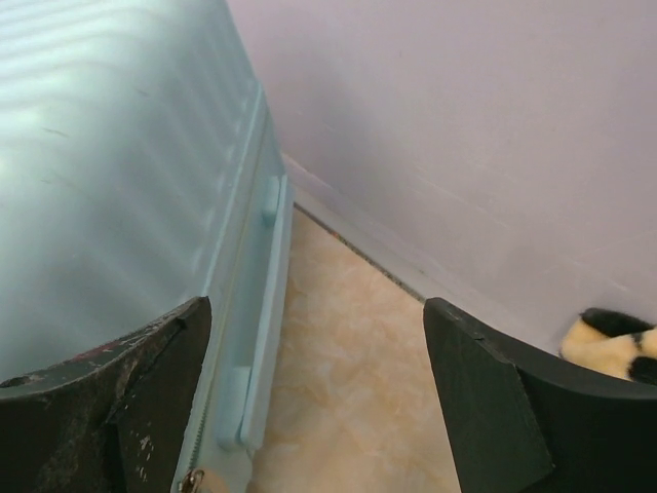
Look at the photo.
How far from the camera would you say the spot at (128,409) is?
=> about 8.5 cm
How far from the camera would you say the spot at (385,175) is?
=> about 36.6 cm
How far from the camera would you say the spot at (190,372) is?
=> about 12.5 cm
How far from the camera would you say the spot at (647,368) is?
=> about 22.0 cm
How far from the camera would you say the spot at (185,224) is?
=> about 20.9 cm
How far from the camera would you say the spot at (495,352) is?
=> about 9.2 cm
